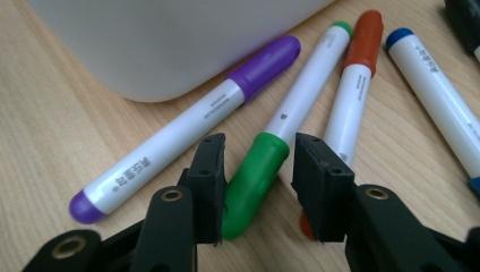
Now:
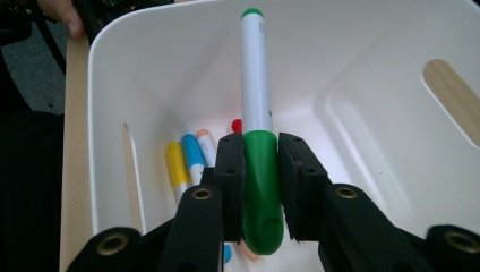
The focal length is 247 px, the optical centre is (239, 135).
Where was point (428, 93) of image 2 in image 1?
out of view
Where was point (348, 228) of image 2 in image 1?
on the gripper
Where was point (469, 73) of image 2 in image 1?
out of view
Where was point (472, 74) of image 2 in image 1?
out of view
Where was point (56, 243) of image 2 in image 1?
out of view
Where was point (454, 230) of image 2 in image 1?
on the gripper
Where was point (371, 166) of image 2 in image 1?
out of view
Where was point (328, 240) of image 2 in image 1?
on the gripper
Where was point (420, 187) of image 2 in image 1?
out of view
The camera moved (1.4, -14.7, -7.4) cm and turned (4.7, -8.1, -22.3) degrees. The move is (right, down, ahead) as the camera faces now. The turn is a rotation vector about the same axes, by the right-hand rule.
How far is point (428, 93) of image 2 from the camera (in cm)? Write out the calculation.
Same point in image 1: out of view, so can't triangulate
Estimated depth ≈ 21.2 cm
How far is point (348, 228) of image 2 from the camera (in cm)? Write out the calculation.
Same point in image 1: it moves with the camera, so can't triangulate
Estimated depth ≈ 5.3 cm
